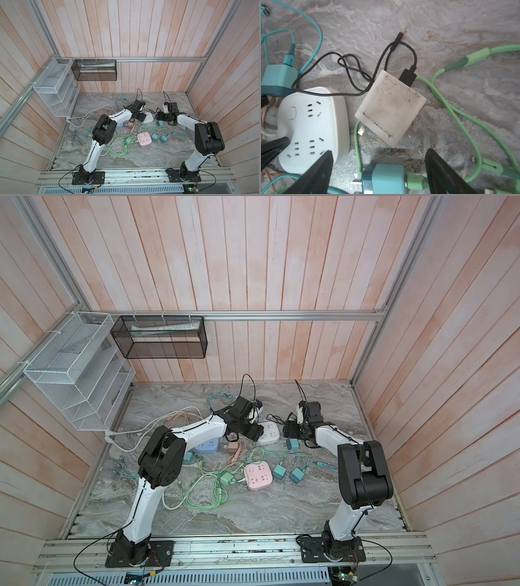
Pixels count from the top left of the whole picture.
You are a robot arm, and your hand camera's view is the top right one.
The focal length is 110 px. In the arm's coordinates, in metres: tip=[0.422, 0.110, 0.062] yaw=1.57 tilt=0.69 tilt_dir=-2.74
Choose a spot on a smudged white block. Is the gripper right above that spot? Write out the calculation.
Smudged white block: at (390, 107)
Going straight down, the gripper lands at: (387, 141)
Error right in the picture ≈ 0.011 m
Error up in the picture ≈ 0.039 m
Picture right, in the arm's axes = (cos(yaw), sin(yaw)) = (cos(1.57), sin(1.57)) = (0.001, 1.000)
Picture up, in the arm's axes = (-sin(yaw), cos(yaw)) = (-1.000, 0.001)
Move = error right * picture right + error up * picture up = 0.011 * (0.001, 1.000) + 0.039 * (-1.000, 0.001) = (-0.039, 0.011) m
Target = tip + move = (0.422, 0.110) + (-0.039, 0.011) = (0.383, 0.121) m
Distance to move = sqrt((-0.039)^2 + 0.011^2) = 0.041 m
Lined up (within 0.02 m)? 0.041 >= 0.02, so no
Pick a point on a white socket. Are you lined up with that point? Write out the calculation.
White socket: at (314, 128)
Going straight down, the gripper lands at: (387, 141)
Error right in the picture ≈ -0.083 m
Error up in the picture ≈ 0.017 m
Picture right, in the arm's axes = (cos(yaw), sin(yaw)) = (cos(1.57), sin(1.57)) = (0.001, 1.000)
Picture up, in the arm's axes = (-sin(yaw), cos(yaw)) = (-1.000, 0.001)
Move = error right * picture right + error up * picture up = -0.083 * (0.001, 1.000) + 0.017 * (-1.000, 0.001) = (-0.017, -0.083) m
Target = tip + move = (0.422, 0.110) + (-0.017, -0.083) = (0.405, 0.027) m
Distance to move = sqrt((-0.017)^2 + (-0.083)^2) = 0.085 m
Lined up (within 0.02 m)? 0.085 >= 0.02, so no
